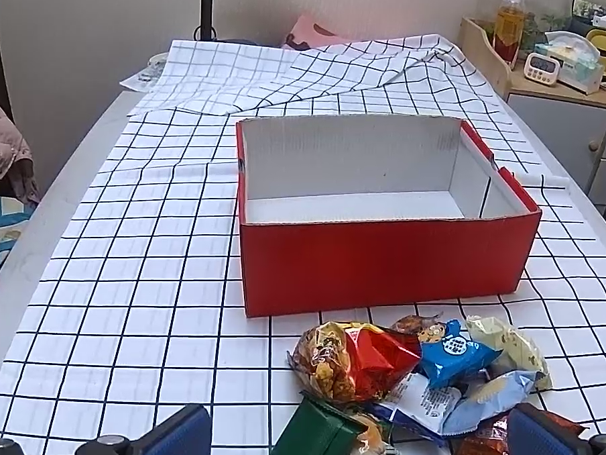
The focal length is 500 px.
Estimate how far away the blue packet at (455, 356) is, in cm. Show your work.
True size ≈ 4.1 cm
Edges: (441, 338), (471, 376)
Apparent size = √((471 - 441)² + (376 - 338)²) = 48 px
Depth = focal length × true size / apparent size = 500 × 4.1 / 48 = 42.7 cm
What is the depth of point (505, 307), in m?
0.51
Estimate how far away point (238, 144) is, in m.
0.50
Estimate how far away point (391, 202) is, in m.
0.64
